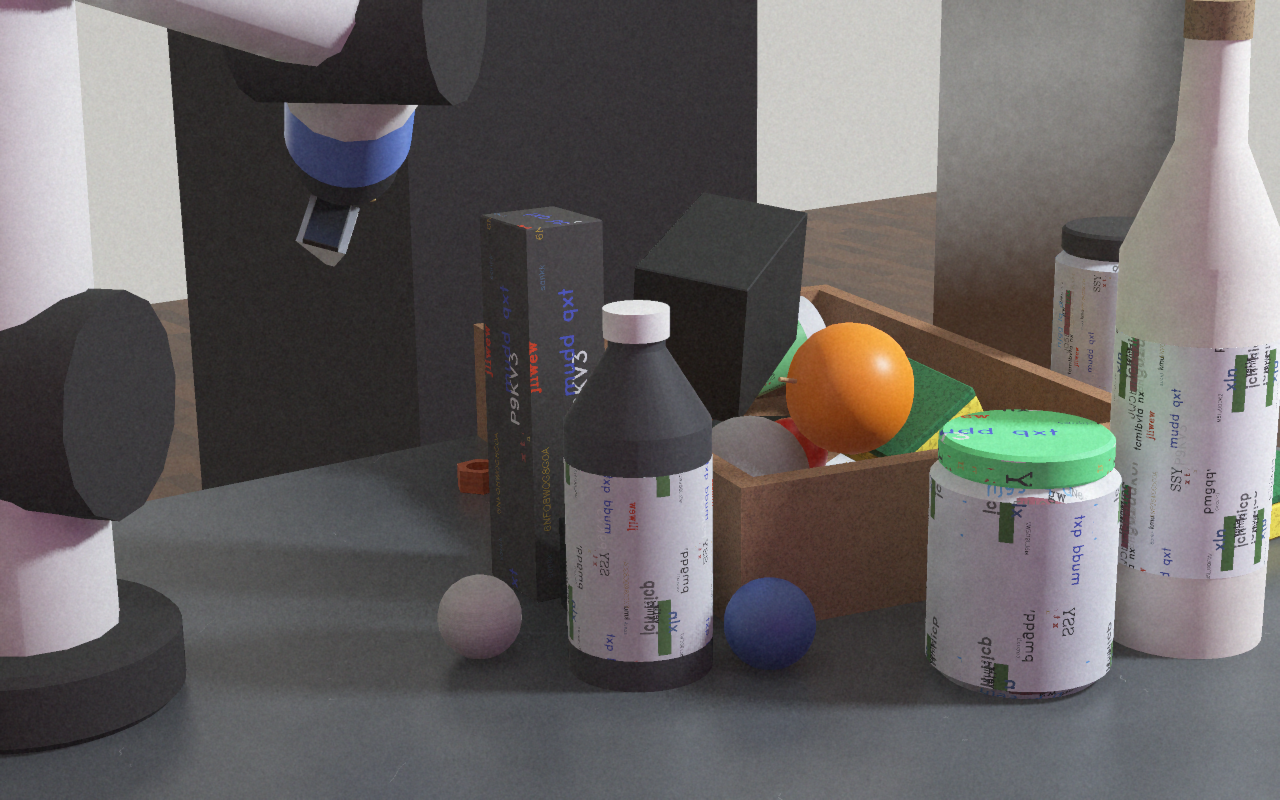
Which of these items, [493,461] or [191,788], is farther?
[493,461]

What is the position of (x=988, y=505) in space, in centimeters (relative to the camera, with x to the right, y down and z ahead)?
(15.2, 4.6, 86.1)

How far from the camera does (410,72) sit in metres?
0.975

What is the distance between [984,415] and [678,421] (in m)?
0.149

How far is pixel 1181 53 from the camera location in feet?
9.204

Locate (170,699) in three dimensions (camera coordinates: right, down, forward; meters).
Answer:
(-0.210, 0.134, 0.886)

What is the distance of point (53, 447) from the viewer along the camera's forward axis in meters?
0.809

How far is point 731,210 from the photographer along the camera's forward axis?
120.2 cm

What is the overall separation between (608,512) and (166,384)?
20.8cm

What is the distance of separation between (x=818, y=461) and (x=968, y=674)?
279mm

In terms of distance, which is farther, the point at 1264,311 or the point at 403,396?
the point at 403,396

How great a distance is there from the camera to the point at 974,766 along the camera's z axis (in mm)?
821

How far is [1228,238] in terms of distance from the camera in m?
0.878

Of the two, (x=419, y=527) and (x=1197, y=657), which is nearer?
(x=1197, y=657)

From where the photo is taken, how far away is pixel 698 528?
2.922 ft

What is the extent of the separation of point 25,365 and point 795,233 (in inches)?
20.35

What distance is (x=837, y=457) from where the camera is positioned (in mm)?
1226
